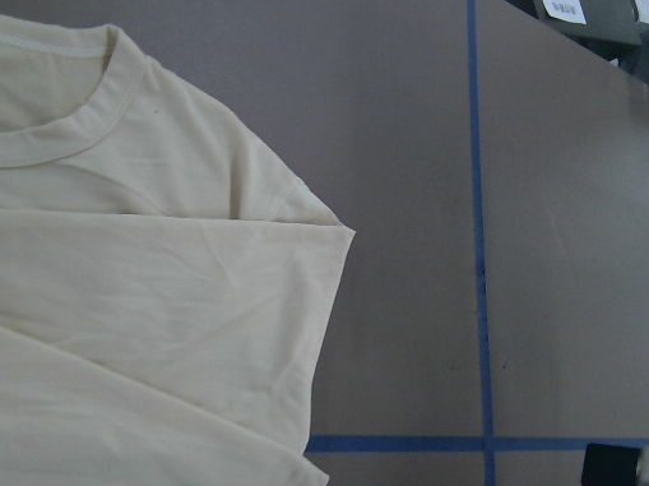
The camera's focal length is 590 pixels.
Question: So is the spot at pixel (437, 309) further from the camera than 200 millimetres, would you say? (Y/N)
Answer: Y

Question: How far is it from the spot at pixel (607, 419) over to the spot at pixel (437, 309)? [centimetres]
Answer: Roughly 21.0 centimetres.

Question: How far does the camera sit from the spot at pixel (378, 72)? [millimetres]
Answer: It's about 446 millimetres away.

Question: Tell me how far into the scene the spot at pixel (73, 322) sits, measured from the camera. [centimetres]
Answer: 28.0 centimetres from the camera.

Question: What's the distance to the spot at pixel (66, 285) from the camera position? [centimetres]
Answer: Roughly 28.3 centimetres.

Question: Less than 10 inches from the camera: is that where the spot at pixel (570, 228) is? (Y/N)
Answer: N

